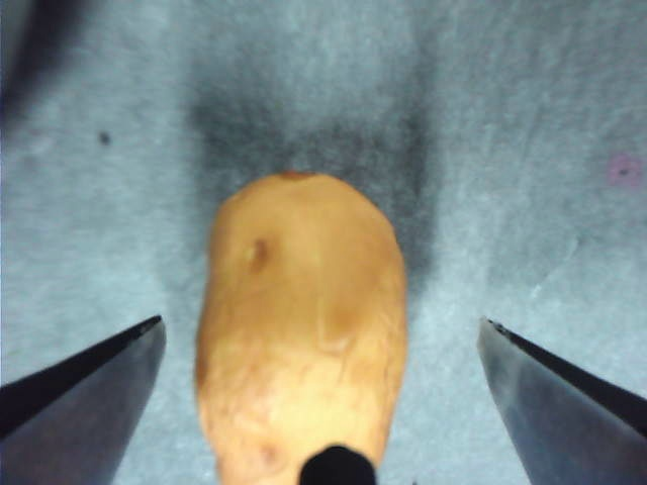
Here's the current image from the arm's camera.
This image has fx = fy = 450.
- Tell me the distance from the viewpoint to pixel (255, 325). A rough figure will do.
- ~10 cm
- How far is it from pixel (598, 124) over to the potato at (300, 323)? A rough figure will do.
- ~11 cm
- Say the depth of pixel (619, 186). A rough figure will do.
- ~14 cm
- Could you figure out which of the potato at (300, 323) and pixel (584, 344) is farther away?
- Pixel (584, 344)
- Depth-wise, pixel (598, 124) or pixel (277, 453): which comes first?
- Pixel (277, 453)
